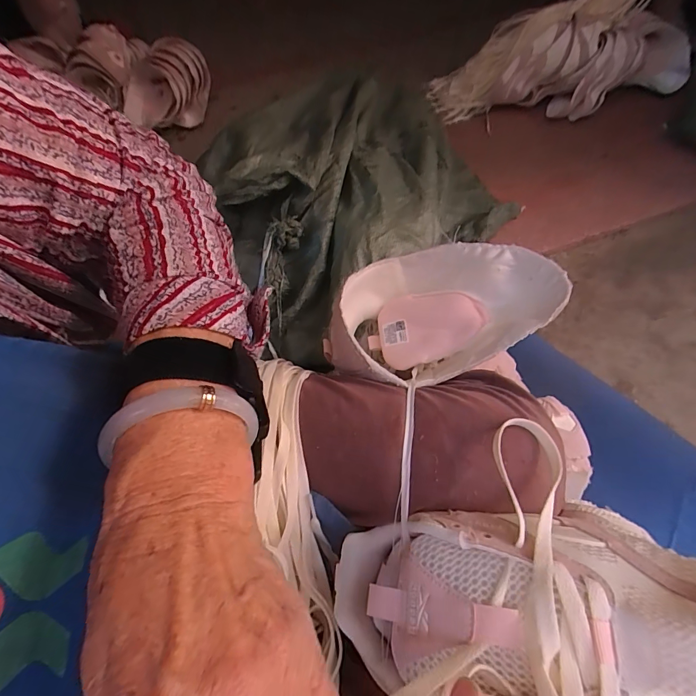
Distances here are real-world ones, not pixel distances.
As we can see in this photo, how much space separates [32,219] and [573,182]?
1.202 m

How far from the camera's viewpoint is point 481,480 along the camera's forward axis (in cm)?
24.3

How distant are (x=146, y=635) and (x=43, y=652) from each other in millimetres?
119

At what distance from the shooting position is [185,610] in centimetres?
11.9

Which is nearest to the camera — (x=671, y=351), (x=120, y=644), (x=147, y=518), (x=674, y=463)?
(x=120, y=644)

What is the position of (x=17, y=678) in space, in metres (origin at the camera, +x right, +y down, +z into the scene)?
(-0.145, 0.145, 0.169)

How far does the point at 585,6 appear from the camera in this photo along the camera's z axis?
3.443ft

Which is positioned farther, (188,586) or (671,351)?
(671,351)

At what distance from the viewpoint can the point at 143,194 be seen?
0.204 metres

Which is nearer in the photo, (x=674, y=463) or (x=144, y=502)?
(x=144, y=502)

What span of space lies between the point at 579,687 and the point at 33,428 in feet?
0.887

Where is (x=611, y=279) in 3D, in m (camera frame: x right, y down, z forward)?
(0.579, -0.150, 0.845)

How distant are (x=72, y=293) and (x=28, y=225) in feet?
0.179

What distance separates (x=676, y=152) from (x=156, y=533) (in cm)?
137.5

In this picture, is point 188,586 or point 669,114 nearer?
point 188,586

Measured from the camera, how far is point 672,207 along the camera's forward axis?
90.5cm

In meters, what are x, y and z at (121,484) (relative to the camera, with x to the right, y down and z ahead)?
(-0.086, 0.051, 0.145)

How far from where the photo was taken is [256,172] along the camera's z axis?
63.1 centimetres

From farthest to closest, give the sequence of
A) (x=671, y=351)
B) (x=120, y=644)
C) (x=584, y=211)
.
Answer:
(x=584, y=211) → (x=671, y=351) → (x=120, y=644)

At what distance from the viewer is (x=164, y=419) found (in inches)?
6.18

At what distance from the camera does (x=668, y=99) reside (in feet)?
3.517

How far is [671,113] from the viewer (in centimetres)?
104.1

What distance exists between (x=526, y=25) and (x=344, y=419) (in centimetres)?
135.6
